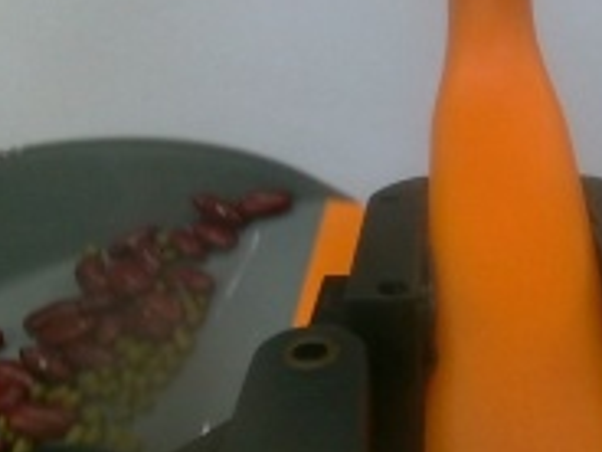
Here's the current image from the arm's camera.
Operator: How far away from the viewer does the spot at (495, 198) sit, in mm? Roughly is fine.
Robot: 97
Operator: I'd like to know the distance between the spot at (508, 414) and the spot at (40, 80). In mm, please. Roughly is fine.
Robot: 286
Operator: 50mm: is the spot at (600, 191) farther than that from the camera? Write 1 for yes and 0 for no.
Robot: 1
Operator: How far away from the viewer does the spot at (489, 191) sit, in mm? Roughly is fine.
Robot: 99
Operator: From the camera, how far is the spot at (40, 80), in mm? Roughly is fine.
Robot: 317
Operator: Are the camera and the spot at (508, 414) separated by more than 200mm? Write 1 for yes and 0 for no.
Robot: 0
